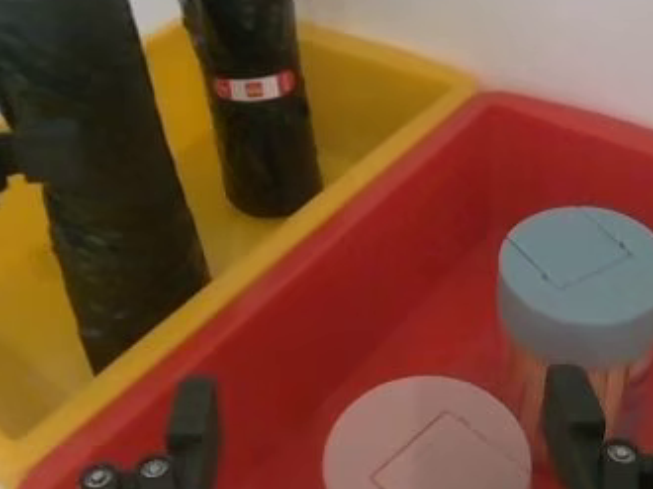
> depth of the pink-lidded jar near [430, 468]
Give it in centimeters. Round it. Return JSON.
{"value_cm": 18}
> The spot at pixel [572, 266] is less than 37 centimetres from camera, true? Return JSON.
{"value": true}
> Can you tell me whether the spot at pixel [309, 220] or the spot at pixel [12, 196] is closer to the camera? Return JSON.
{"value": "spot at pixel [309, 220]"}
> How much larger is the depth of the spot at pixel [652, 392] than that of the spot at pixel [602, 337] in centimeters? Round it. Return JSON.
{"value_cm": 7}
> Which is more close to camera, the spot at pixel [434, 30] or the spot at pixel [198, 90]? Return JSON.
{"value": "spot at pixel [434, 30]"}
> I need the actual distance from the spot at pixel [198, 90] to the pink-lidded jar near [430, 468], not the on-screen one. Give it in centimeters. Round it. Return JSON.
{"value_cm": 28}
> Find the distance between the spot at pixel [572, 266] and the spot at pixel [434, 30]. Give it in centimeters. Round it. Return JSON.
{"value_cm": 16}
> Please give distance of the spot at pixel [652, 392] from the spot at pixel [309, 220]. Give it in centimeters. Round it. Return JSON.
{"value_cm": 14}
